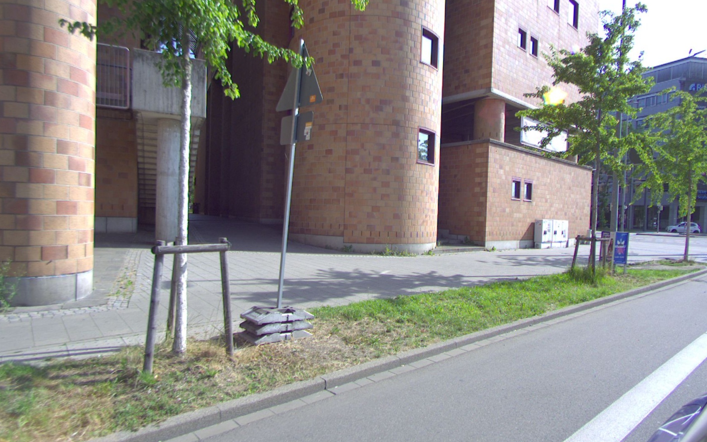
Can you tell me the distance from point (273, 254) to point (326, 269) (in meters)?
2.66

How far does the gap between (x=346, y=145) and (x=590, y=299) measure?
834 cm

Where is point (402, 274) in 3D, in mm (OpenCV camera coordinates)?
(1110, 1174, 9473)

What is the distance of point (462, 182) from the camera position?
60.3ft

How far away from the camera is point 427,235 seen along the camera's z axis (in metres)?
14.8

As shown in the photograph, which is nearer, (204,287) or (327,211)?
(204,287)

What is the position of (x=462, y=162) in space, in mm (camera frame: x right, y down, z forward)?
(4776, -2484, 18390)

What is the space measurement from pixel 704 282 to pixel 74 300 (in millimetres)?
14673

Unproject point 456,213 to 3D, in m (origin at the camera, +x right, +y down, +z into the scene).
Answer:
(4.57, -0.31, 18.56)

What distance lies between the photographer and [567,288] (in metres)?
9.11

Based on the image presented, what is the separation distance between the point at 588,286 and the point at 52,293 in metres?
10.2

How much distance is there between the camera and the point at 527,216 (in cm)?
1992

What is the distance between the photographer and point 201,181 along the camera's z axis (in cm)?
4522

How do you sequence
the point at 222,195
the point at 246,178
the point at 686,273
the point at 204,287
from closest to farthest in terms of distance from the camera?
the point at 204,287 → the point at 686,273 → the point at 246,178 → the point at 222,195

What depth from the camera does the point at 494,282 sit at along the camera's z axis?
8801mm

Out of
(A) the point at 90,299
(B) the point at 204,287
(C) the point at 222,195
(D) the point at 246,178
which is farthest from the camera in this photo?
(C) the point at 222,195

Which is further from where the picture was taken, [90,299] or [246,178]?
[246,178]

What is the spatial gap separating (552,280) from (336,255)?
5.67 m

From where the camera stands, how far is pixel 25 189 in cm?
526

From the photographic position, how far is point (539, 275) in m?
10.3

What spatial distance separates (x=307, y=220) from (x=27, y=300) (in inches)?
370

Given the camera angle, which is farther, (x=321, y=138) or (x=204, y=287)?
(x=321, y=138)

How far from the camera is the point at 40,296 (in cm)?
536
